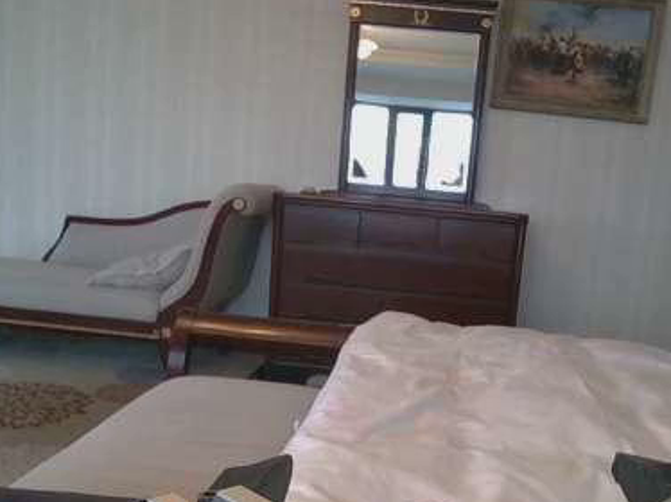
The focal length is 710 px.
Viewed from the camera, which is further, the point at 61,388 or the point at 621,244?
the point at 621,244

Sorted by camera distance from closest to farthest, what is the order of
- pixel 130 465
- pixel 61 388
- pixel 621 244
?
pixel 130 465 < pixel 61 388 < pixel 621 244

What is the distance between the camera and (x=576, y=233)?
3610mm

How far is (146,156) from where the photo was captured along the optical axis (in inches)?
152.11

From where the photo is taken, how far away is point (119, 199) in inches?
153.47

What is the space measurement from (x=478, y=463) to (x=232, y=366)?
2598 millimetres

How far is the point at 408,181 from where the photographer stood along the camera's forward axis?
3.675 meters

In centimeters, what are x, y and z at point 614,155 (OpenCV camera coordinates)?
(143.6, -49.8, 355.5)

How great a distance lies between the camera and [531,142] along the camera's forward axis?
141.91 inches

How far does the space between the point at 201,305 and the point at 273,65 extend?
1343 millimetres

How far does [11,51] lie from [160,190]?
1.021m

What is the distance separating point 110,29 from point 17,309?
151.9cm

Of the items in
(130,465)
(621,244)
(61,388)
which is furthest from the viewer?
(621,244)

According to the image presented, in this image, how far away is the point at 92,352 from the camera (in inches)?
139.40

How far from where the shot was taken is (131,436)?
4.463 ft

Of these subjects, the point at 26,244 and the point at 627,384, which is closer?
the point at 627,384

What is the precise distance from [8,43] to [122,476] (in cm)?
333.0

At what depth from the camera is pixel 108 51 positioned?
384.2 cm

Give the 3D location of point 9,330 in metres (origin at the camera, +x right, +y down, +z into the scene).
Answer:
(-1.672, 0.421, 3.840)

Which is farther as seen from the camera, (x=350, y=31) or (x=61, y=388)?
(x=350, y=31)

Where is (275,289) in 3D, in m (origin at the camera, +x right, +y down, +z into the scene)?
(-0.272, 0.182, 3.335)

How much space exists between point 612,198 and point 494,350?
2417 mm

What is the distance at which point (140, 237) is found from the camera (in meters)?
3.724
